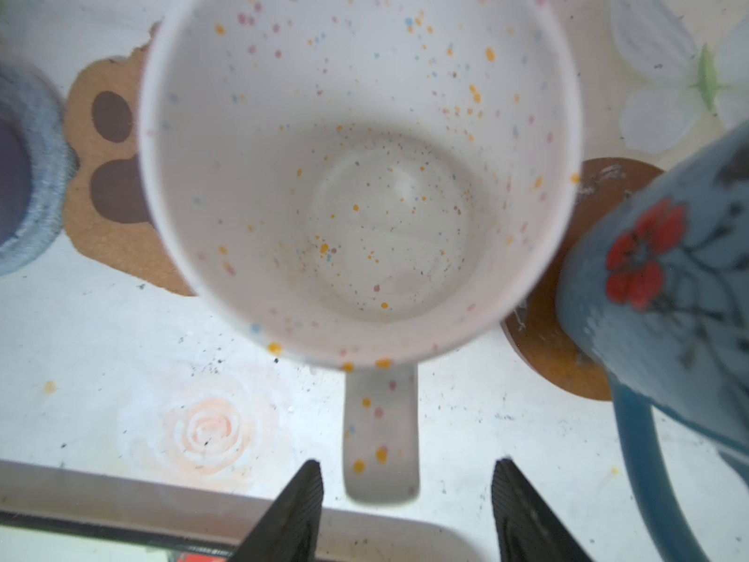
How far must the jaws travel forward to reach the level of the dark brown coaster @ [550, 341] in centimeters?
Answer:
6.6 cm
How far do I need to slide sideways to line up with the light blue cup @ [696, 272] in centimeters?
Answer:
Right 5.5 cm
In the gripper's own coordinates, how far up or down is the light blue cup @ [696, 272] from its approach axis in centimeters?
Answer:
Up 6.5 cm
how much left or right till im lined up with the dark brown coaster @ [550, 341]
[centimeters]
Answer:
Right 7.2 cm
